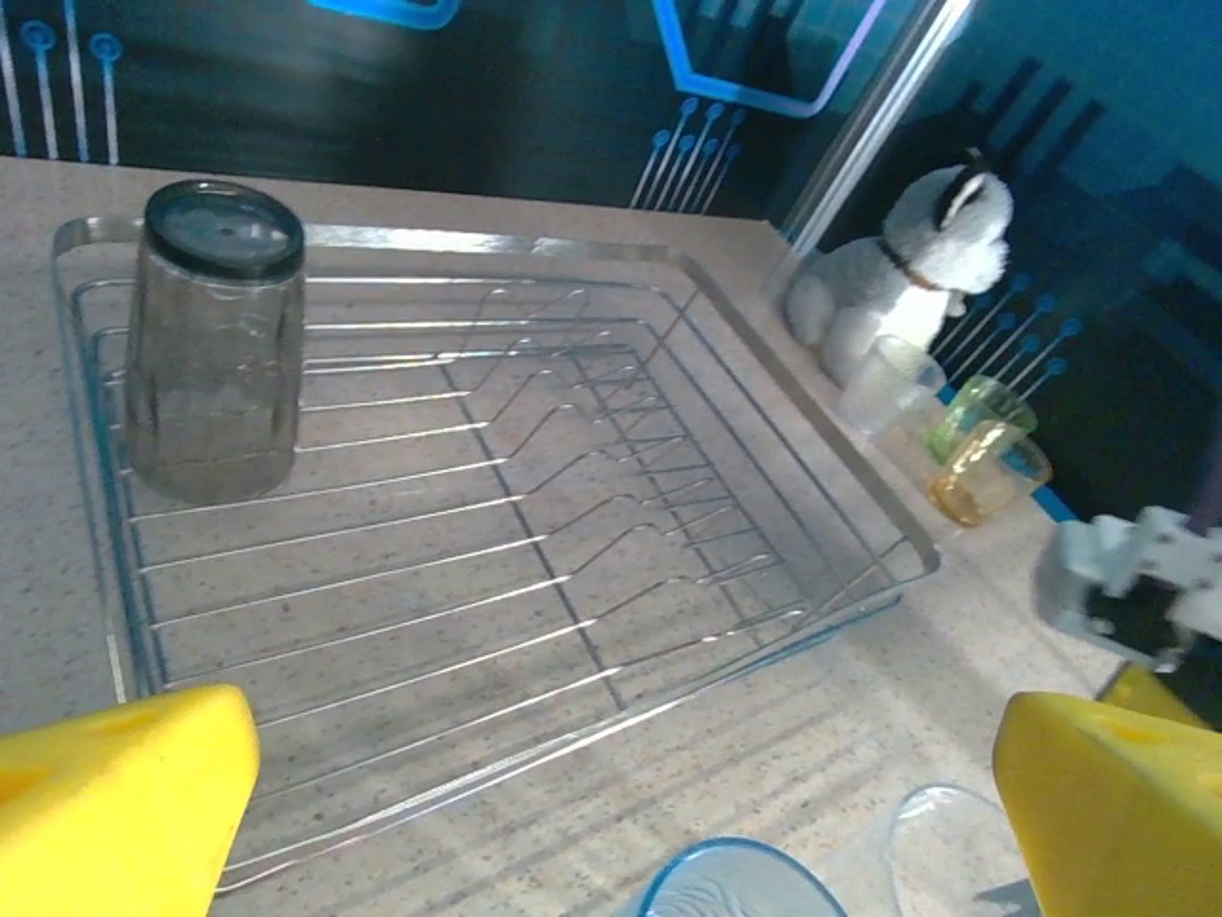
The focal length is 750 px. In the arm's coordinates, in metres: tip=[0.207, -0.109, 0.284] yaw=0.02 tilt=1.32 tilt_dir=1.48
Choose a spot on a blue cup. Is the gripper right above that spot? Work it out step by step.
Blue cup: pixel (745, 883)
Where the gripper would land: below the picture
Gap right in the picture ≈ 0.103 m
Gap up in the picture ≈ 0.036 m
Picture right, in the arm's axes = (cos(yaw), sin(yaw)) = (cos(0.02), sin(0.02)) = (1.000, 0.020)
Picture up, in the arm's axes = (-sin(yaw), cos(yaw)) = (-0.020, 1.000)
Move = gap right × picture right + gap up × picture up = 0.103 × (1.000, 0.020) + 0.036 × (-0.020, 1.000) = (0.102, 0.038) m
Goal = tip + move = (0.207, -0.109) + (0.102, 0.038) = (0.309, -0.071) m
Length of the move = √(0.102² + 0.038²) = 0.109 m
Lined up (within 0.02 m)? 0.109 ≥ 0.02, so no
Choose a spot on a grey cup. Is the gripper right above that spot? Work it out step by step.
Grey cup: pixel (216, 337)
Where the gripper would land: below the picture
Gap right in the picture ≈ -0.124 m
Gap up in the picture ≈ 0.212 m
Picture right, in the arm's axes = (cos(yaw), sin(yaw)) = (cos(0.02), sin(0.02)) = (1.000, 0.020)
Picture up, in the arm's axes = (-sin(yaw), cos(yaw)) = (-0.020, 1.000)
Move = gap right × picture right + gap up × picture up = -0.124 × (1.000, 0.020) + 0.212 × (-0.020, 1.000) = (-0.128, 0.210) m
Goal = tip + move = (0.207, -0.109) + (-0.128, 0.210) = (0.079, 0.101) m
Length of the move = √((-0.128)² + 0.210²) = 0.246 m
Lined up (within 0.02 m)? 0.246 ≥ 0.02, so no
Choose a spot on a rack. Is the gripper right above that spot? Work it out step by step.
Rack: pixel (821, 430)
Where the gripper would land: below the picture
Gap right in the picture ≈ 0.211 m
Gap up in the picture ≈ 0.326 m
Picture right, in the arm's axes = (cos(yaw), sin(yaw)) = (cos(0.02), sin(0.02)) = (1.000, 0.020)
Picture up, in the arm's axes = (-sin(yaw), cos(yaw)) = (-0.020, 1.000)
Move = gap right × picture right + gap up × picture up = 0.211 × (1.000, 0.020) + 0.326 × (-0.020, 1.000) = (0.204, 0.330) m
Goal = tip + move = (0.207, -0.109) + (0.204, 0.330) = (0.411, 0.221) m
Length of the move = √(0.204² + 0.330²) = 0.388 m
Lined up (within 0.02 m)? 0.388 ≥ 0.02, so no
